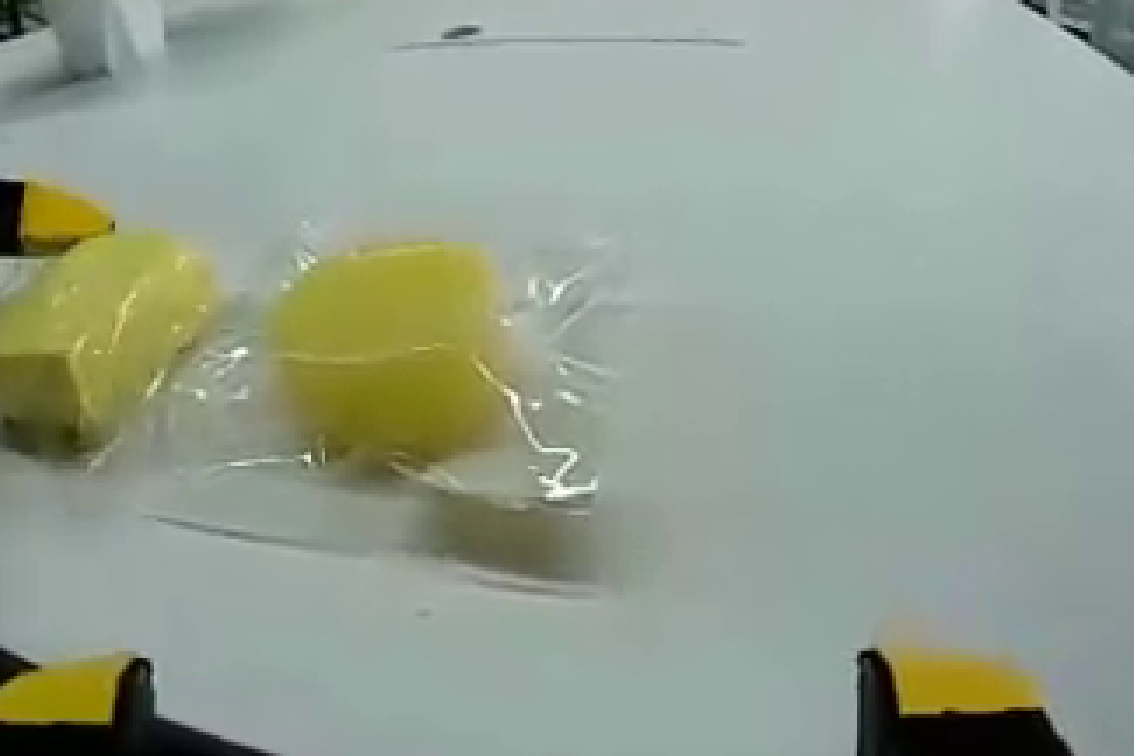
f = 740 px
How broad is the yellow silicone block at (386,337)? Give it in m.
Around 0.072 m.
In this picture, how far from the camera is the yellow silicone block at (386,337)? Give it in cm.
Around 21.7 cm.
